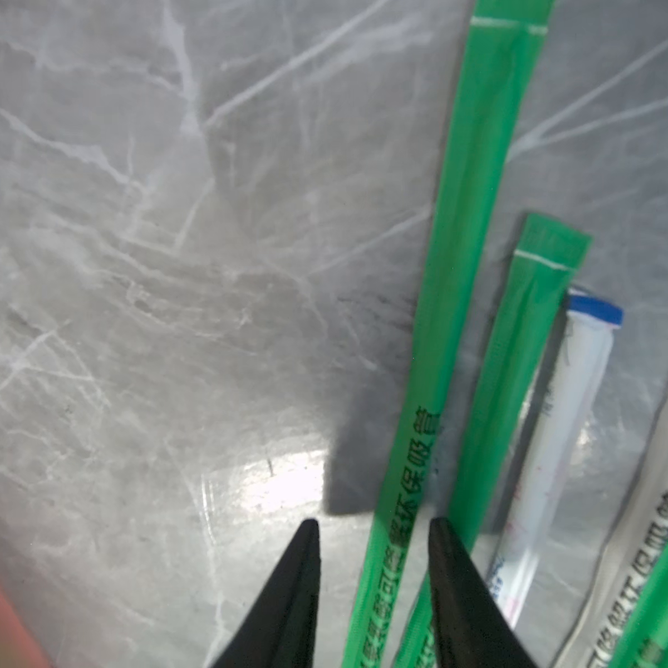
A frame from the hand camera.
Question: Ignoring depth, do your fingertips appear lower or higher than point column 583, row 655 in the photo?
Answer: higher

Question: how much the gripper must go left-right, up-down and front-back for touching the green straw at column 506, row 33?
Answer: 24 mm to the right; 103 mm up; 26 mm forward

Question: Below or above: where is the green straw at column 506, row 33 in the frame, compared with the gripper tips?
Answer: above

